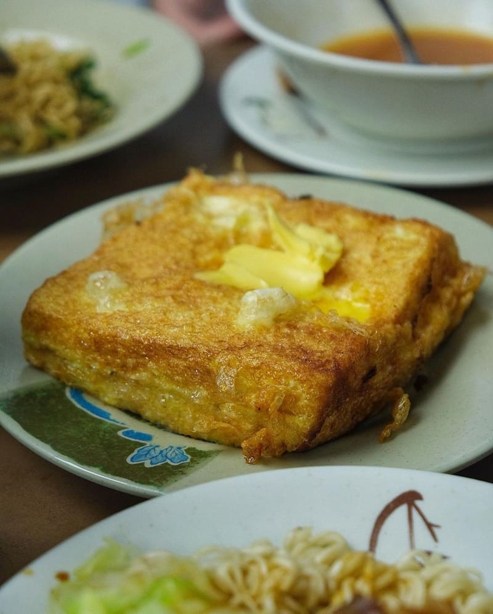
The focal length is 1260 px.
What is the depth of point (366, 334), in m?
0.37
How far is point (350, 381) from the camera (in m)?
0.36
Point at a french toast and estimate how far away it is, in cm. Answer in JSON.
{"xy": [248, 321], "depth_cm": 37.6}
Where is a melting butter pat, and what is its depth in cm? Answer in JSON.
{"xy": [282, 262], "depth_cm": 40.1}
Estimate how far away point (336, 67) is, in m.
0.49
